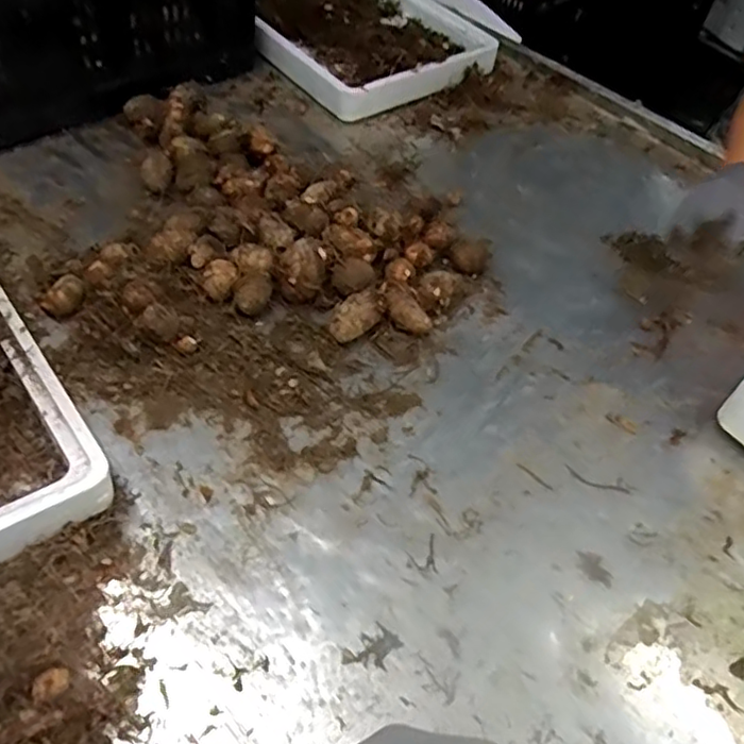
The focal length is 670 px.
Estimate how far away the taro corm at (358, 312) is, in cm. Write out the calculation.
Edges: (329, 333), (379, 300)
Actual size: about 6.2 cm
Size in pixels = sqrt((379 - 329)^2 + (333 - 300)^2) = 60 px
Depth = focal length * actual size / size in pixels = 670 * 6.2 / 60 = 69.2 cm
